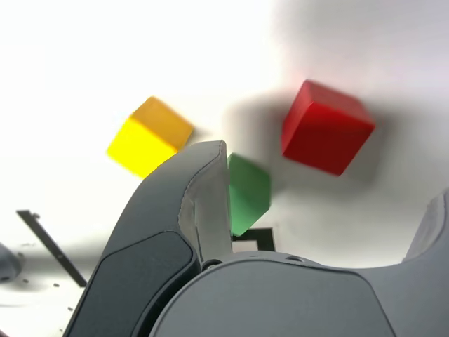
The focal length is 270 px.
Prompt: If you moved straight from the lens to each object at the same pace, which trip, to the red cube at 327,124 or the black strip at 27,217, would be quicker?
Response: the red cube

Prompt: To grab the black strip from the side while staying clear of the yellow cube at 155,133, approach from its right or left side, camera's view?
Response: left

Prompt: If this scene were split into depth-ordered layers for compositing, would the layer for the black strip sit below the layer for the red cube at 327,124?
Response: yes

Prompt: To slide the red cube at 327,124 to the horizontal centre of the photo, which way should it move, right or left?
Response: left

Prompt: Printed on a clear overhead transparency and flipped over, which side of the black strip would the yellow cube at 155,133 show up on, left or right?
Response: left

